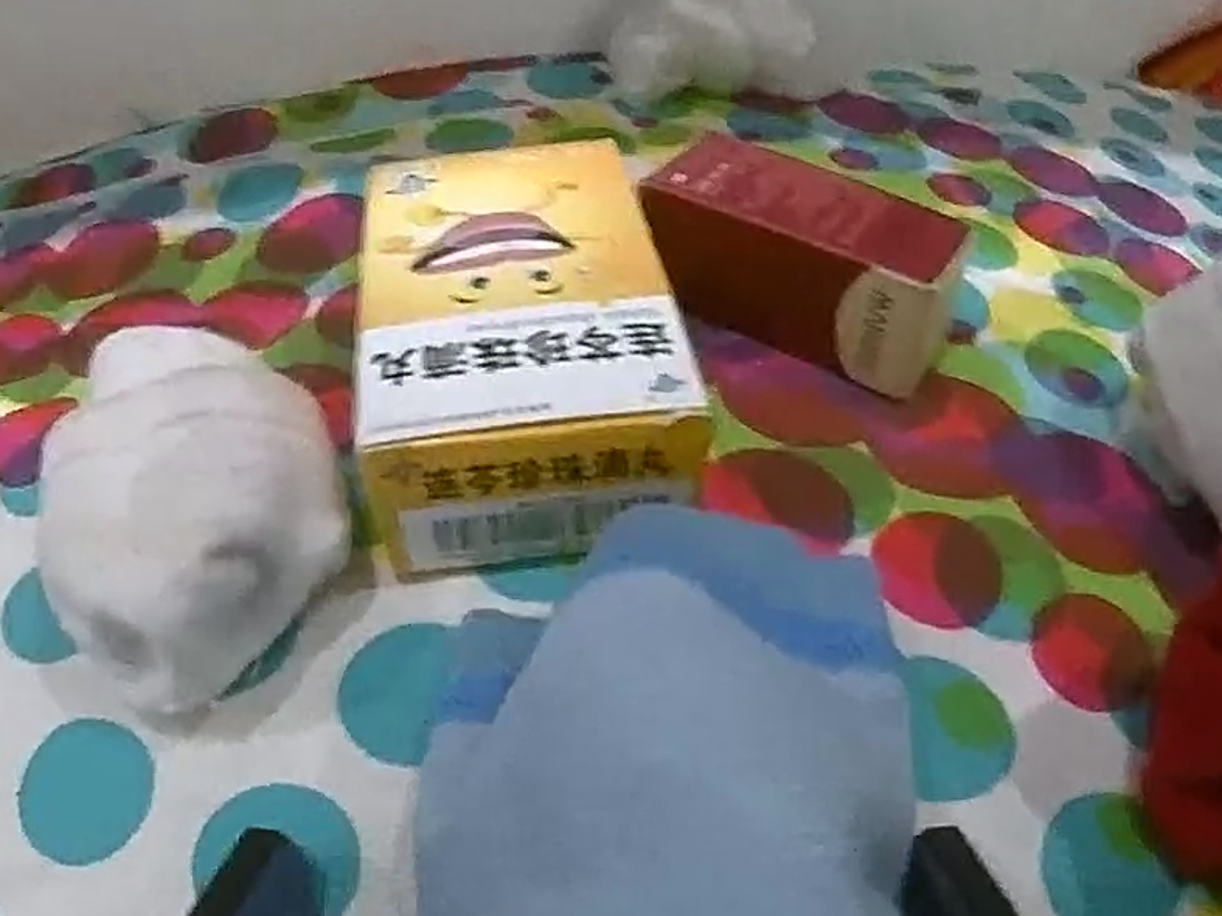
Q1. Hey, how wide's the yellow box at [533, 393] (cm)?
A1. 5.0 centimetres

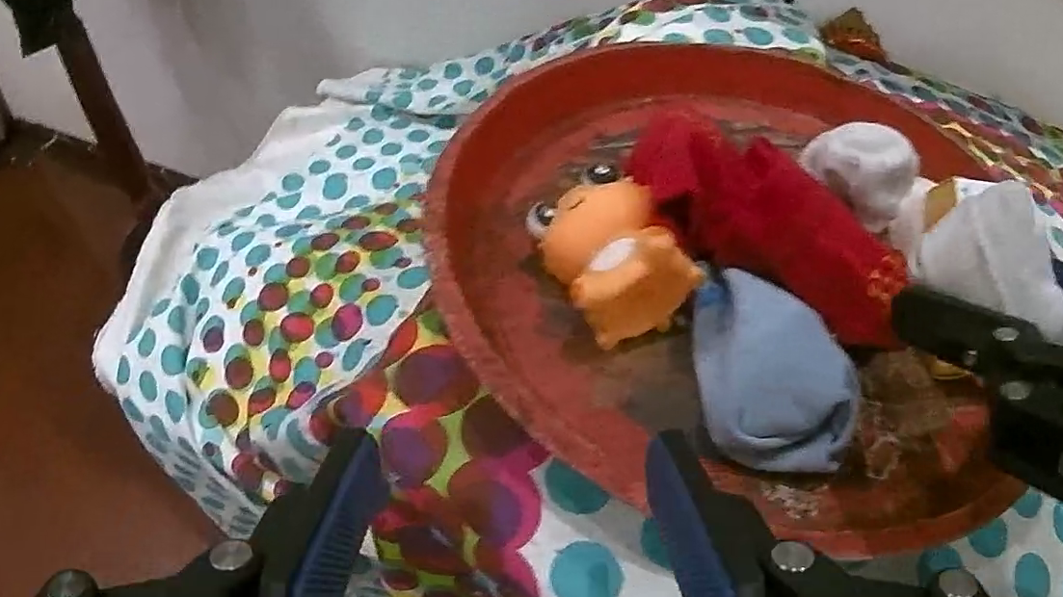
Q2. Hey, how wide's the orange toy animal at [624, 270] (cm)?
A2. 4.1 centimetres

